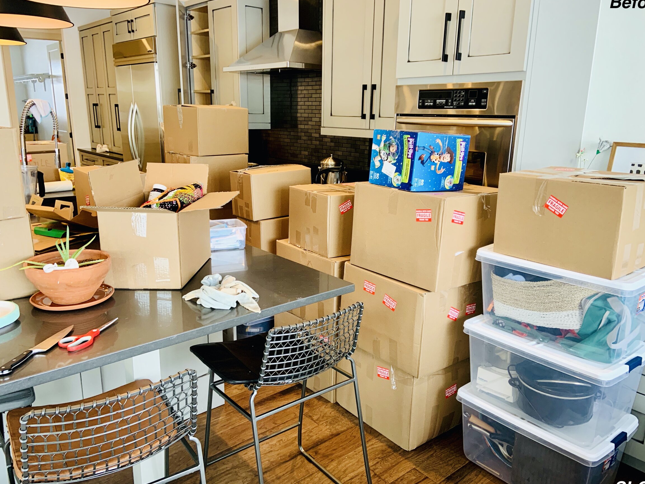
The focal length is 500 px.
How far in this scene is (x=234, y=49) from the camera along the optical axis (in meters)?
3.85

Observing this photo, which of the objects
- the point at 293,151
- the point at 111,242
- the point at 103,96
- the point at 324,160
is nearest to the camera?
the point at 111,242

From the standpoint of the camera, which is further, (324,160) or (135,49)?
(135,49)

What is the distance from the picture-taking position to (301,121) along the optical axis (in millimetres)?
3915

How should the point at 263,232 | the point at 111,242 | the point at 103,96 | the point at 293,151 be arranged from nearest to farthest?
the point at 111,242, the point at 263,232, the point at 293,151, the point at 103,96

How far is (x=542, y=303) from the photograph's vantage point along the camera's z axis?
1705 mm

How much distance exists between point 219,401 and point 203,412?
4.0 inches

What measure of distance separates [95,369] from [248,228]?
1.13m

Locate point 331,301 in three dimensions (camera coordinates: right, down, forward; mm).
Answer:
(44, 277, 2335)

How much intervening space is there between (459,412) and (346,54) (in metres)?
2.15

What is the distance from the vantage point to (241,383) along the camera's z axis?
1599mm

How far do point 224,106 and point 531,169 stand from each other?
2043 mm

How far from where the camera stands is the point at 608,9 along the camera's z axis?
7.23ft

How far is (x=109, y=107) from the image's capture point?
5692 millimetres

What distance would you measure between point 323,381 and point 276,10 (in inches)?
112

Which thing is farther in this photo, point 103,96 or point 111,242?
point 103,96

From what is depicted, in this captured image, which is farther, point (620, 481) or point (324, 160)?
point (324, 160)

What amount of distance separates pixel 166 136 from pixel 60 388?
1991 mm

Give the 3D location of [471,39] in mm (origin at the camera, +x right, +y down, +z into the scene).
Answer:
(649, -881, 2165)

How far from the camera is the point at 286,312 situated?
270 centimetres

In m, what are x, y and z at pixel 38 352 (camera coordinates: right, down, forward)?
(-0.68, 0.27, 1.21)

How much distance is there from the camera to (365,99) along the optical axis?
9.84 feet

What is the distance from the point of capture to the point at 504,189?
1.76m
